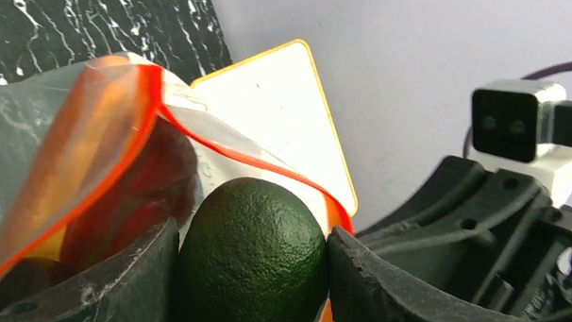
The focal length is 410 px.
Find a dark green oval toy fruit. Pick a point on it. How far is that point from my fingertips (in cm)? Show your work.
Where the fingertips would meet: pixel (250, 235), depth ≈ 14.9 cm
Dark green oval toy fruit: pixel (250, 264), depth ≈ 11.7 cm
Forward = object depth - fingertip depth = 11.7 - 14.9 = -3.2 cm
Right of the fingertips ≈ 0.0 cm
Down from the fingertips ≈ 0.5 cm
Distance = sqrt(forward^2 + right^2 + down^2) = sqrt((-3.2)^2 + 0.0^2 + 0.5^2) = 3.2 cm
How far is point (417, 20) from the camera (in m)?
0.626
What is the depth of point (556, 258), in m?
0.199
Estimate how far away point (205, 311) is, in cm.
11.8
